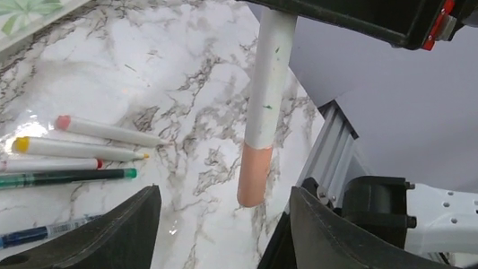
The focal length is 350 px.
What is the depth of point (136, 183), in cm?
32.6
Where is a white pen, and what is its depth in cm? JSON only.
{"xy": [69, 124], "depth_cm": 29.0}
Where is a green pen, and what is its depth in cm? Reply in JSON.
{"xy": [55, 177], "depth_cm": 26.7}
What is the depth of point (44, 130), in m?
0.280
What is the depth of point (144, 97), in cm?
36.3
